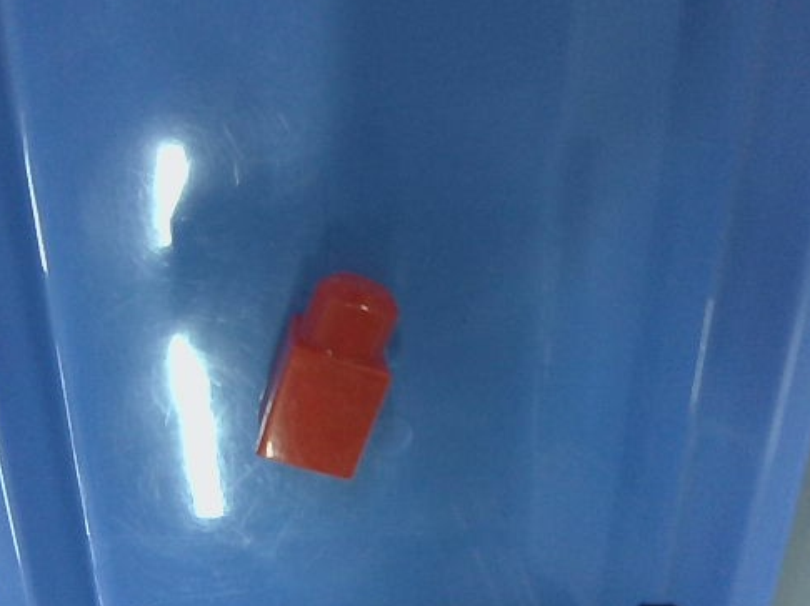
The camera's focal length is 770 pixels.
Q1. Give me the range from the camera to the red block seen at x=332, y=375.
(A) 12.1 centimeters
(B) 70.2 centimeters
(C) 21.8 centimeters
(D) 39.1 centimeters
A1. (C) 21.8 centimeters

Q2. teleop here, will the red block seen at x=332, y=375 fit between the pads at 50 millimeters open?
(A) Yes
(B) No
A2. (A) Yes

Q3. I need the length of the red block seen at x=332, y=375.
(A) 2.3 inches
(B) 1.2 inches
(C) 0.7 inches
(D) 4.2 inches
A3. (A) 2.3 inches

